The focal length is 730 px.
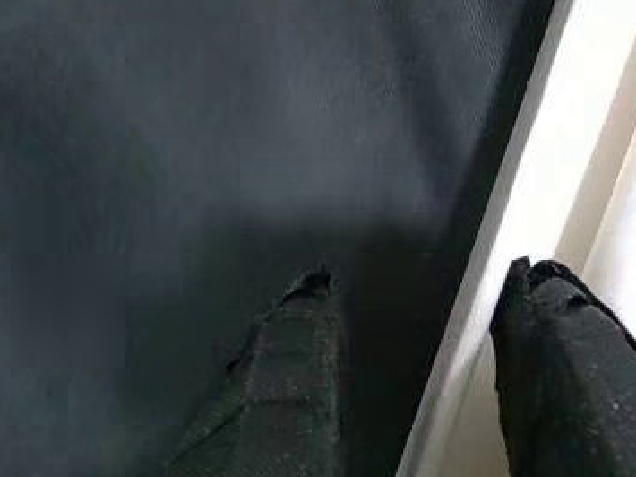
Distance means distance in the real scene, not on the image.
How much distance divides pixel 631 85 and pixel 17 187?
117mm

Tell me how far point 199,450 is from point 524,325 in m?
0.040

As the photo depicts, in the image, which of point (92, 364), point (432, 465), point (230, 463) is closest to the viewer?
point (230, 463)

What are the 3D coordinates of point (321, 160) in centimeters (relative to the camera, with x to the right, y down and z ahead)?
(0.1, -1.5, 14.6)

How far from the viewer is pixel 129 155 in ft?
0.496

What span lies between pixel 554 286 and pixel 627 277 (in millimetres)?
25

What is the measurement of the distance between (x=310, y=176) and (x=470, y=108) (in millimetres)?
35

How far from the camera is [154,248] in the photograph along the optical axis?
14.6 cm

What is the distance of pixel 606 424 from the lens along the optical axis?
6.7cm

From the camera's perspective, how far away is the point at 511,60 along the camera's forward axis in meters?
0.146

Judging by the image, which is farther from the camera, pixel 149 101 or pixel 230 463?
pixel 149 101

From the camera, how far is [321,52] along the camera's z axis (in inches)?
5.93

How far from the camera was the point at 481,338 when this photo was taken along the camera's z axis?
9.5cm

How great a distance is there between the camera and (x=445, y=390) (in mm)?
93

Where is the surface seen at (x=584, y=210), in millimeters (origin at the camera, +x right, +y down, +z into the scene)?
(41, -4, 110)

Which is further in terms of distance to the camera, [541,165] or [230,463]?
[541,165]

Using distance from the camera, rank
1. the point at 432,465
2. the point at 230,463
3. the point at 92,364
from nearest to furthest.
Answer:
the point at 230,463 → the point at 432,465 → the point at 92,364

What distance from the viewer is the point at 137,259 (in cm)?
14.6

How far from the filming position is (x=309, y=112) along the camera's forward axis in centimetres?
14.8

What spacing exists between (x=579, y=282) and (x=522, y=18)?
0.251 feet

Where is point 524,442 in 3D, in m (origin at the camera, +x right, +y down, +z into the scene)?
(0.023, 0.023, 0.082)
